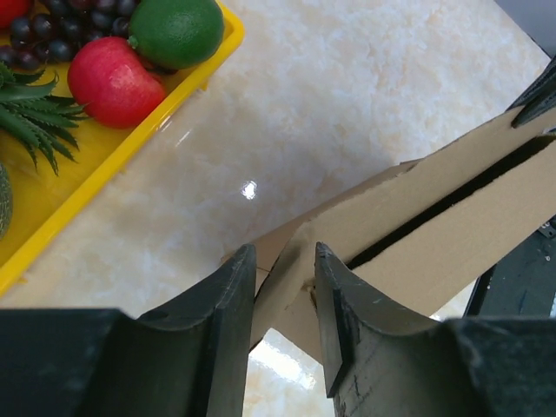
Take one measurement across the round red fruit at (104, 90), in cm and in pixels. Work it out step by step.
Real span ≈ 6.3 cm
Opposite edges: (83, 110), (139, 60)
Span in pixels = √((139 - 83)² + (110 - 60)²) = 75 px
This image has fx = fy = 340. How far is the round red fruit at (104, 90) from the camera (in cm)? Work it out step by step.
Distance = focal length × real span / span in pixels = 340 × 6.3 / 75 = 28.6 cm
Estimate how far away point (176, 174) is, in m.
0.355
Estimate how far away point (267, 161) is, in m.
0.393
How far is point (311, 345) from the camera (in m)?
0.213
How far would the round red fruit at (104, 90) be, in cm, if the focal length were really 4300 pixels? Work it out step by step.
Distance = focal length × real span / span in pixels = 4300 × 6.3 / 75 = 361.2 cm
